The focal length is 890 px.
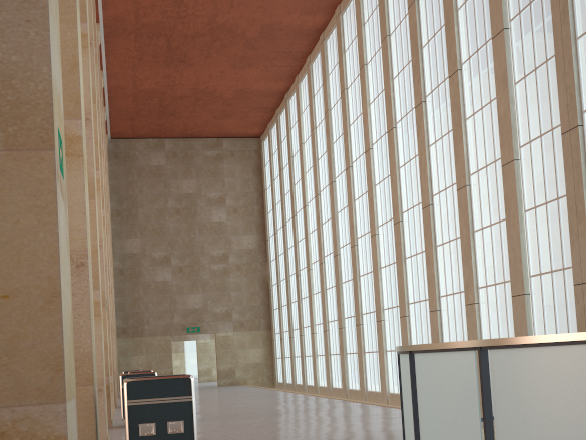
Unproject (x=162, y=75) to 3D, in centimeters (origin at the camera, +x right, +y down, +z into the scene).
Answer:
(-703, -776, 4921)

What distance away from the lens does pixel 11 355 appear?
23.3 feet

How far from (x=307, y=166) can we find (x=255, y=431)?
29.6m

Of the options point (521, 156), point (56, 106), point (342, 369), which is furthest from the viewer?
point (342, 369)

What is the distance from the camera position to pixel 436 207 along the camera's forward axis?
2929 cm

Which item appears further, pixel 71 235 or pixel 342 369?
pixel 342 369

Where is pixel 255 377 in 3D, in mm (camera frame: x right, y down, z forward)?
(-2581, 10923, 61039)

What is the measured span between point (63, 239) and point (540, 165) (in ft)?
53.6

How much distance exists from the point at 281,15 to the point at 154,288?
2531cm

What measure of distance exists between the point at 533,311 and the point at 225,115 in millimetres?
37892

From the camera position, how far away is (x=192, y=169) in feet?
205

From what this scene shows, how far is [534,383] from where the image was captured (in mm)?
9303

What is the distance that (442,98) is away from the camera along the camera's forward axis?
2858cm

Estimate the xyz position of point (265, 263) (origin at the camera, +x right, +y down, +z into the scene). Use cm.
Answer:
(-190, 305, 6249)

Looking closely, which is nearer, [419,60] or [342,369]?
[419,60]

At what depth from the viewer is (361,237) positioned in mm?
38441

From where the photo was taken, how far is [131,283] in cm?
6055

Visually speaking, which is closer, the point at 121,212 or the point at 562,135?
the point at 562,135

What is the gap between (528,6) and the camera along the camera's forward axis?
73.9ft

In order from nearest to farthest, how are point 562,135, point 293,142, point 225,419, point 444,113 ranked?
point 562,135 < point 225,419 < point 444,113 < point 293,142

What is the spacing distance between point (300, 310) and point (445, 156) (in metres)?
24.7

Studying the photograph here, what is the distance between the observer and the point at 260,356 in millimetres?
61354

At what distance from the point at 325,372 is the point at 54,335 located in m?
39.9
